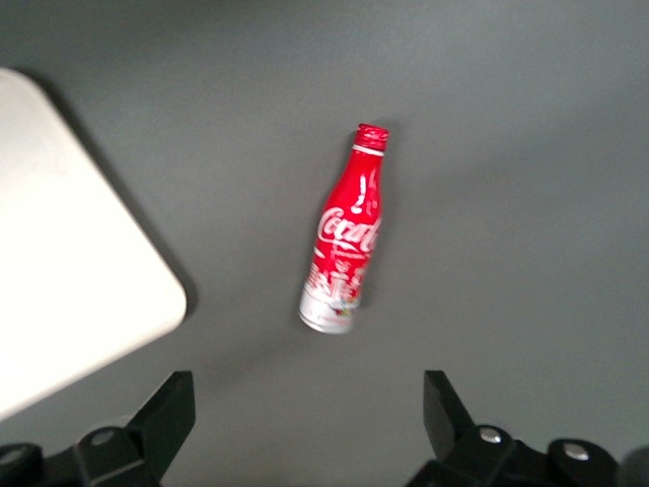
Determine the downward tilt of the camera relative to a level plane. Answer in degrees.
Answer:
72°.
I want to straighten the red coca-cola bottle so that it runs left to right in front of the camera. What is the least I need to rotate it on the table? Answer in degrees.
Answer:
77°.
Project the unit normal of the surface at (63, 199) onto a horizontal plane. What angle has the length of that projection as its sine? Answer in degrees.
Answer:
1°.
